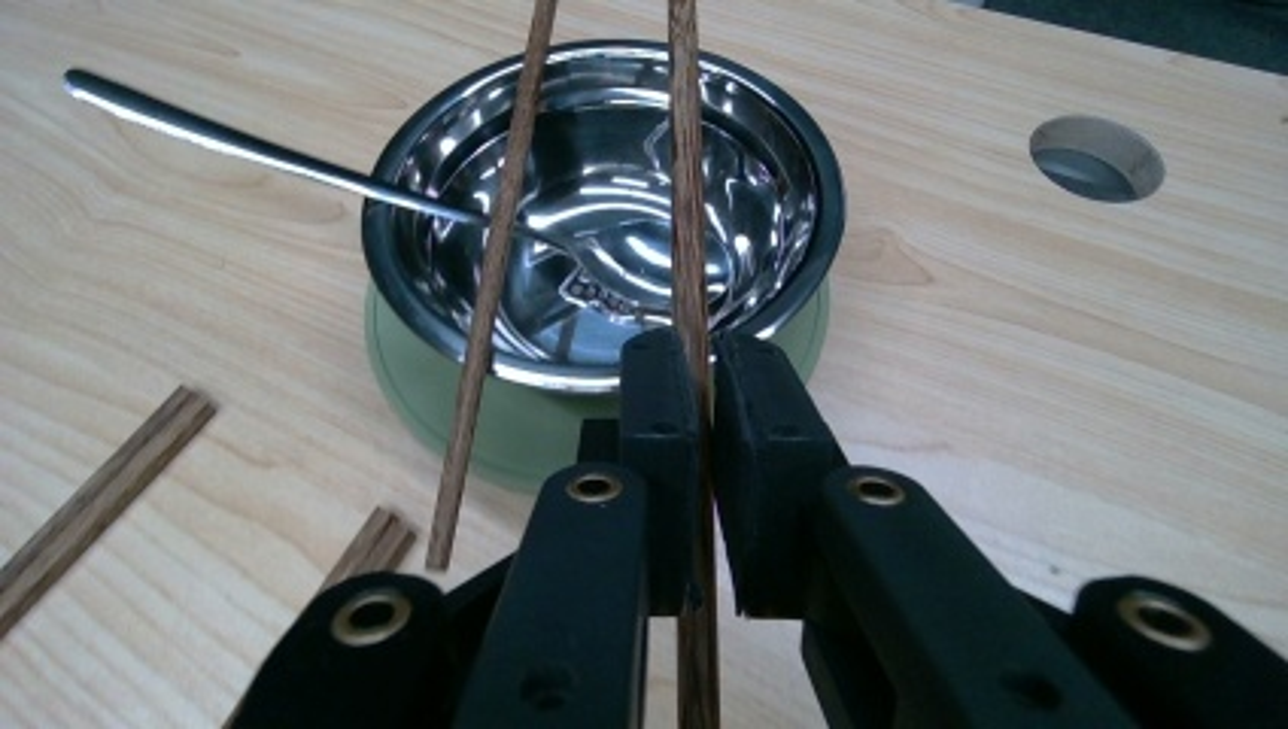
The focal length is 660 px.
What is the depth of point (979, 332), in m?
0.221
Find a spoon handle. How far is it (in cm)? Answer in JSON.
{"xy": [113, 98], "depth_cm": 15.7}
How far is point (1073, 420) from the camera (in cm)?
20.4
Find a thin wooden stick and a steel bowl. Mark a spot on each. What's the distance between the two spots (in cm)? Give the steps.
Thin wooden stick: pixel (123, 478), depth ≈ 19.8 cm
Steel bowl: pixel (584, 296), depth ≈ 22.1 cm
Offset across the image ≈ 14.9 cm
Depth offset = 22.1 − 19.8 = 2.3 cm
Distance = √(offset across the image² + depth offset²) = √(14.9² + 2.3²) = 15.1 cm
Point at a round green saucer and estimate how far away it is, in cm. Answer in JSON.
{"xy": [530, 417], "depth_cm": 20.4}
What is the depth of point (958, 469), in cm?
19.6
